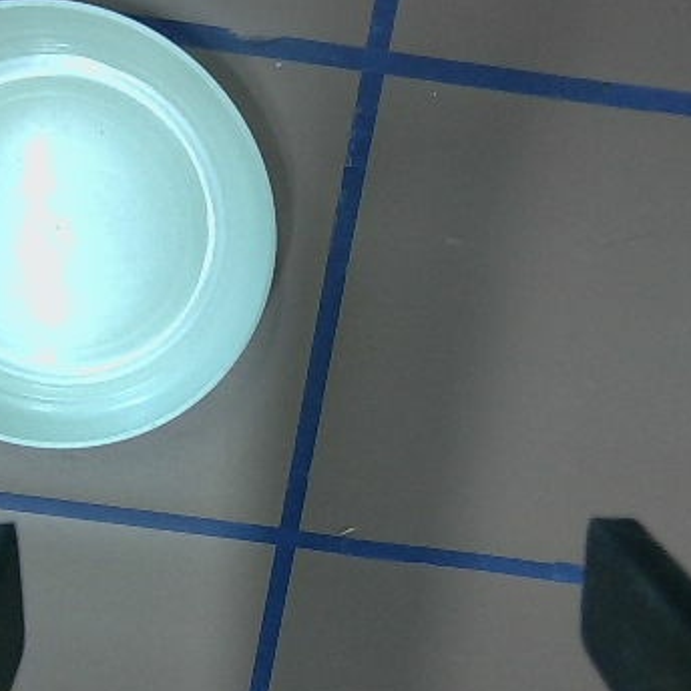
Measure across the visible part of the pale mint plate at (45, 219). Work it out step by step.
True span ≈ 19.6 cm
Opposite edges: (47, 1), (47, 446)
Apparent span = 446 - 1 = 445 px
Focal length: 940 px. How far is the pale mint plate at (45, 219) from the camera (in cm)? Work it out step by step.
Distance = focal length · true span / apparent span = 940 · 19.6 / 445 = 41.4 cm
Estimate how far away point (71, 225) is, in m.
0.421
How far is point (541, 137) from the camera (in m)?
0.412
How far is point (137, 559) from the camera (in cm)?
48.1
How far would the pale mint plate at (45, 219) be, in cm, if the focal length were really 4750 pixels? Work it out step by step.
Distance = focal length · true span / apparent span = 4750 · 19.6 / 445 = 209.2 cm
